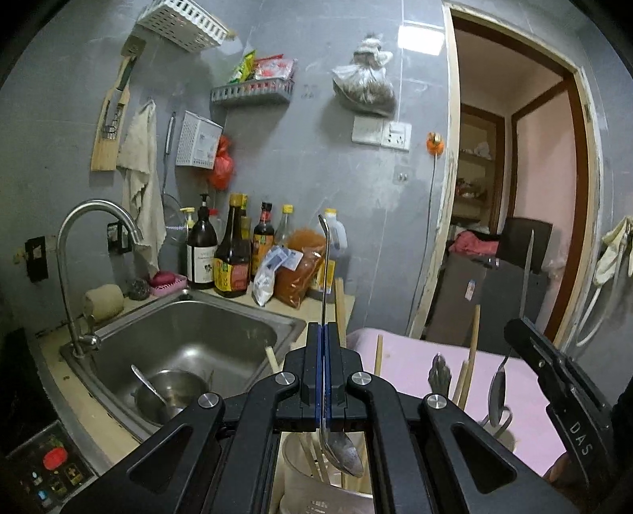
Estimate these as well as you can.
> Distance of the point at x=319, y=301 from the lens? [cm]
65.9
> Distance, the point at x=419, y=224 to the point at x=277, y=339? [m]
0.496
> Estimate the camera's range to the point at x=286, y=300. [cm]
61.8
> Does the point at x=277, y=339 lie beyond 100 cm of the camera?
No.
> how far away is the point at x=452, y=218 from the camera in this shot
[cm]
175.4
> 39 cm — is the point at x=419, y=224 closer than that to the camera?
No.
